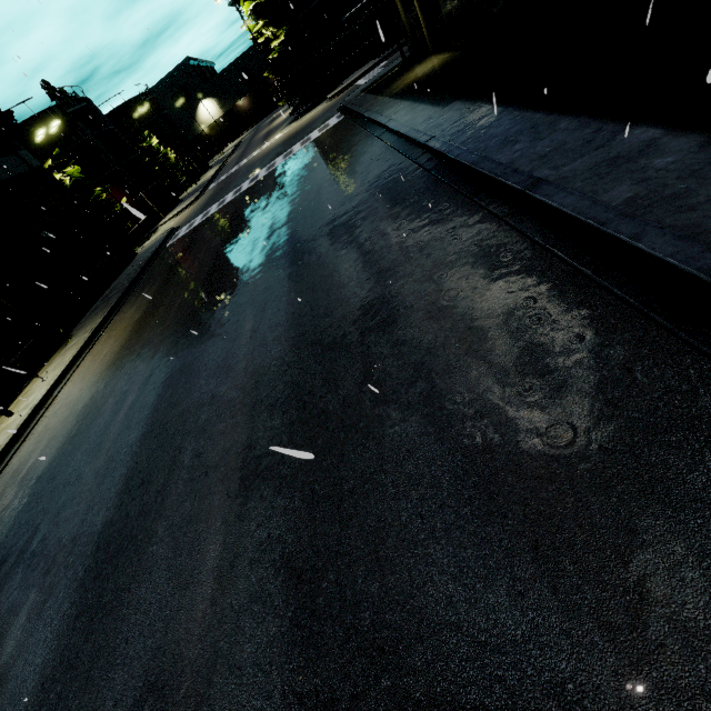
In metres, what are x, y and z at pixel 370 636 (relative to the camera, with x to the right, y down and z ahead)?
(0.12, 2.24, 2.83)

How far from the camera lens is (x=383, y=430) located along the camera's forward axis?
4.12m

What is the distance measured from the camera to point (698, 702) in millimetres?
1862

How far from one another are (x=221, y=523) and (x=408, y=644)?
277 centimetres

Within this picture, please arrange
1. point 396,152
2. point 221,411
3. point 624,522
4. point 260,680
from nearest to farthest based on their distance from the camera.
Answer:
point 624,522
point 260,680
point 221,411
point 396,152

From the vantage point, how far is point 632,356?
3.21 metres

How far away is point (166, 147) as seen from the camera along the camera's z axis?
5322cm

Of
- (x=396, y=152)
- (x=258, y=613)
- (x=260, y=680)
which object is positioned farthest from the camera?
(x=396, y=152)

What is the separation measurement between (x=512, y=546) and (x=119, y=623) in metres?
4.68

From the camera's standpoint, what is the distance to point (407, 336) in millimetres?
5016

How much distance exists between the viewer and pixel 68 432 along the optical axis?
9.73 metres

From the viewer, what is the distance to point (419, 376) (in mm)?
4395

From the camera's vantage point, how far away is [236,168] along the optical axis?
118ft

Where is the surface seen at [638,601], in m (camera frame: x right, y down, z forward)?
(1.76, 1.53, 2.21)

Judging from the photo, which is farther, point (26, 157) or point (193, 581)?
point (26, 157)

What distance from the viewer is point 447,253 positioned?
5.86 m

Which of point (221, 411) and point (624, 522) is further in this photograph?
point (221, 411)

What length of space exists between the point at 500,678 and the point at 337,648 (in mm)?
1277

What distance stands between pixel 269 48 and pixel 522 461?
42046 millimetres

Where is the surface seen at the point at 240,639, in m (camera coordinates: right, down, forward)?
(-1.09, 2.69, 3.37)

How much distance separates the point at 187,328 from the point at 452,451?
9168 mm

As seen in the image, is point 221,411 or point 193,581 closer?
point 193,581

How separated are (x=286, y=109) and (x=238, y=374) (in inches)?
2653
